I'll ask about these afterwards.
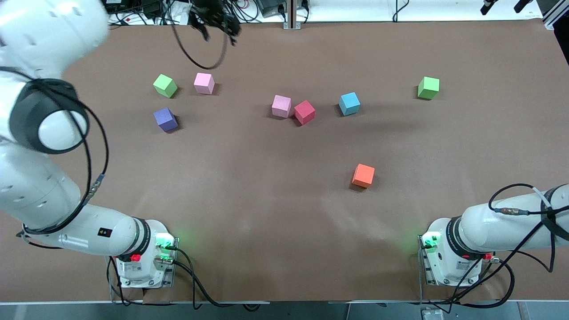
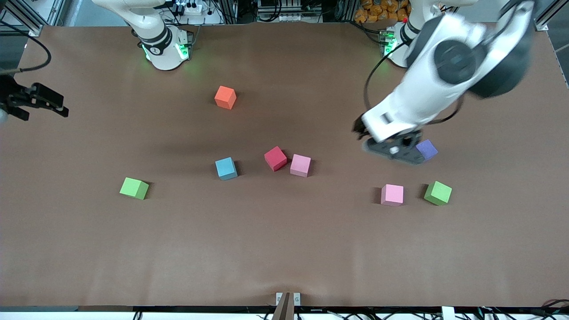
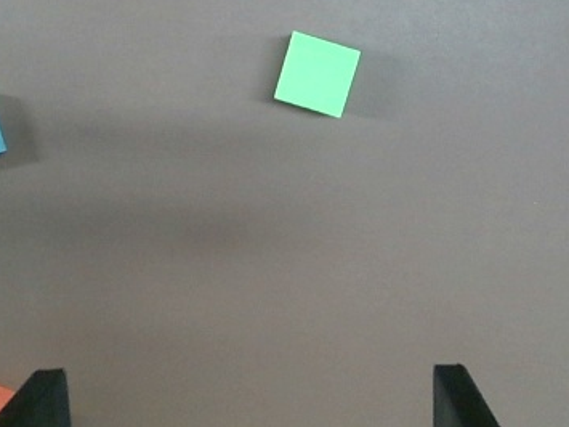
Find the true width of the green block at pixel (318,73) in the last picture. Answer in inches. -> 2.4 inches wide.
